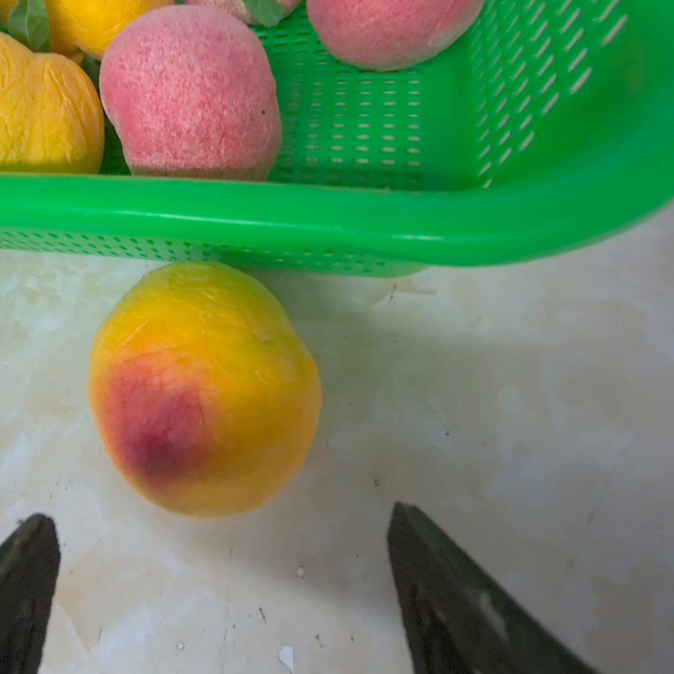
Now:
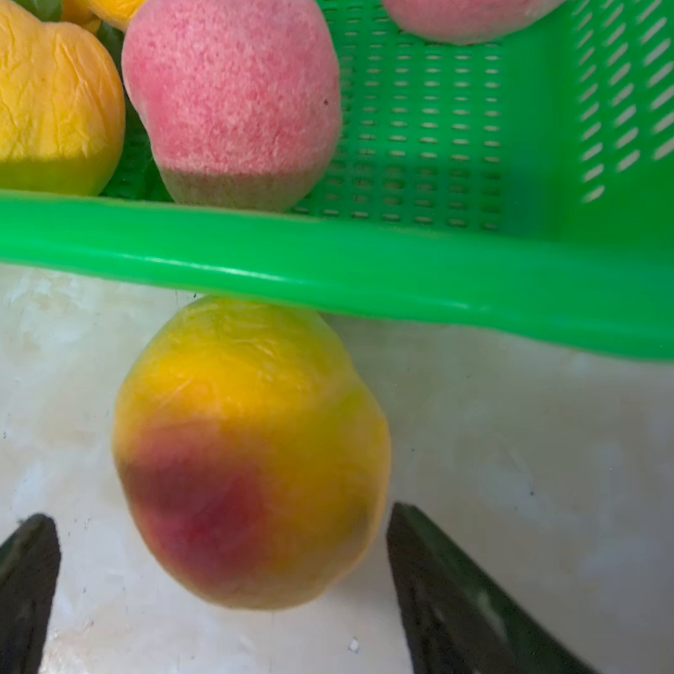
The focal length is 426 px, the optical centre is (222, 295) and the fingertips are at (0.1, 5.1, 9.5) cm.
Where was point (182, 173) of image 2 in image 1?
[147, 169]
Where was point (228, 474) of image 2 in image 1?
[179, 390]
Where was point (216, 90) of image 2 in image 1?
[173, 101]
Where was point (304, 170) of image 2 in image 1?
[249, 167]
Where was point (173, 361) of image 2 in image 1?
[135, 308]
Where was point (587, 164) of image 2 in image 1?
[482, 161]
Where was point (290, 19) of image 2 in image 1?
[232, 47]
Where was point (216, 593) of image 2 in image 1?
[170, 492]
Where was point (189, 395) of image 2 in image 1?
[147, 331]
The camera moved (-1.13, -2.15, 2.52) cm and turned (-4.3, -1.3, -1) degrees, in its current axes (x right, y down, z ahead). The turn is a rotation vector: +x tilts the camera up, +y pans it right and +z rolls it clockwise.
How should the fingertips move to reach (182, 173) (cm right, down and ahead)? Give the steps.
Same point in image 1: (147, 169)
Lens distortion: small
Corrected for the turn = (147, 169) rotated by (4.3, 1.3, 1) degrees = (158, 133)
Disparity in y = 133 − 173 = -40 px
Pixels from centre = 133 − 295 = -162 px
Depth = (focal length × move down − pixels from centre × move ahead) ÷ disparity = (426 × (-2.15) − (-162) × 2.52) ÷ (-40) = (-915.9 − (-408.24)) ÷ (-40) = -507.66 ÷ (-40) = 12.7 cm
Right of the camera ≈ -1.2 cm
Down from the camera ≈ -3.4 cm
Offset = (right, down, depth) − fingertips = (-1.2, -3.4, 12.7) − (0.1, 5.1, 9.5) = (-1.3, -8.5, 3.2) cm
Between the fingers? no
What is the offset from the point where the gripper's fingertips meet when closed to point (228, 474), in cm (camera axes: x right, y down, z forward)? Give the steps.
Same point in image 1: (179, 390)
Lens distortion: small
Corrected for the turn = (179, 390) rotated by (4.3, 1.3, 1) degrees = (188, 356)
Disparity in y = 356 − 474 = -118 px
Pixels from centre = 356 − 295 = 61 px
Depth = (focal length × move down − pixels from centre × move ahead) ÷ disparity = (426 × (-2.15) − 61 × 2.52) ÷ (-118) = (-915.9 − 153.72) ÷ (-118) = -1069.62 ÷ (-118) = 9.1 cm
Right of the camera ≈ 0.1 cm
Down from the camera ≈ 3.6 cm
Offset = (right, down, depth) − fingertips = (0.1, 3.6, 9.1) − (0.1, 5.1, 9.5) = (0.0, -1.5, -0.4) cm
Between the fingers? maybe
